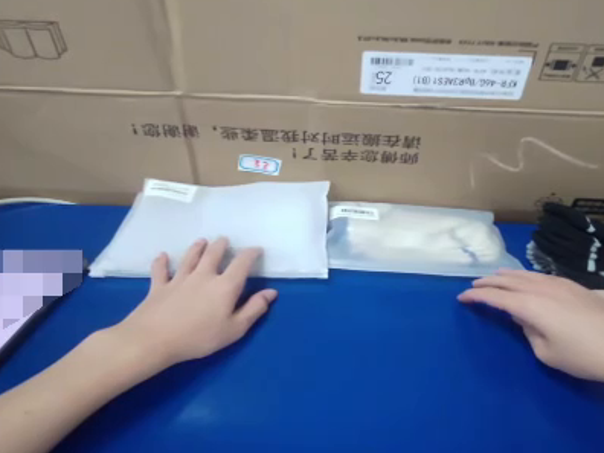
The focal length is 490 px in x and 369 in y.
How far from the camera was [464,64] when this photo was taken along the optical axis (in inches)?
15.83

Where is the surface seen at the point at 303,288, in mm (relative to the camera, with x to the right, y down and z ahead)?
(3, 70, 429)

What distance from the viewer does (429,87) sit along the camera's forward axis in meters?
0.421

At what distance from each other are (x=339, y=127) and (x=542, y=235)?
234 mm

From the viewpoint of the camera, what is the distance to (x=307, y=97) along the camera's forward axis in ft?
1.464

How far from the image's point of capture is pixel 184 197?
0.507m

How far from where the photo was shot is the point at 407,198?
52.8 cm

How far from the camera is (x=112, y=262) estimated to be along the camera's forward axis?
0.460m

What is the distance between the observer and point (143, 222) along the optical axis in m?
0.500

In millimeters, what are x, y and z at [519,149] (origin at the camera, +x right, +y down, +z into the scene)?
(218, -102, 466)

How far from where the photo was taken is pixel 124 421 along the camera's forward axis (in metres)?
0.308

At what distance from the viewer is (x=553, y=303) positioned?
0.312 metres

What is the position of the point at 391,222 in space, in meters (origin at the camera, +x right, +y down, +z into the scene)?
(0.090, -0.005, 0.478)
